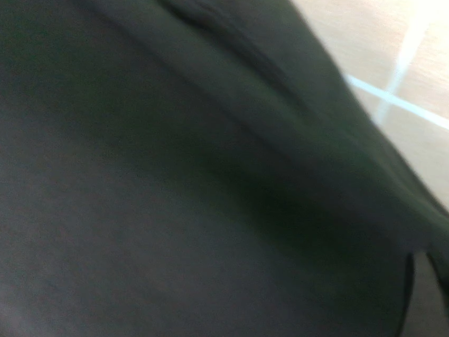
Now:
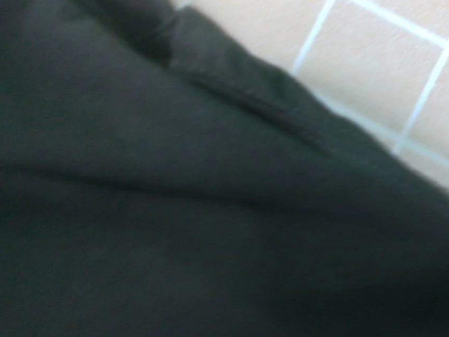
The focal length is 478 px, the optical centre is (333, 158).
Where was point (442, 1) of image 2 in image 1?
out of view
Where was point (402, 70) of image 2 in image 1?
out of view
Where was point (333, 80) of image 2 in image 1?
out of view
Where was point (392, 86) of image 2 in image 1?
out of view
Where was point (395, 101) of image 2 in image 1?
out of view
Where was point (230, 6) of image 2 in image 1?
out of view
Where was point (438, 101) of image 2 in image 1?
out of view
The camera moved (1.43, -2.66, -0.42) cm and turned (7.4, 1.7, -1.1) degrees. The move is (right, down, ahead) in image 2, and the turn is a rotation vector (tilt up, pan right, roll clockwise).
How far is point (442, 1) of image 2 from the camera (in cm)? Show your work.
Same point in image 1: out of view, so can't triangulate
Depth by eye ≈ 18.5 cm
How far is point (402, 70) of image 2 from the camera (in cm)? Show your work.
Same point in image 1: out of view, so can't triangulate
Depth by eye ≈ 18.1 cm
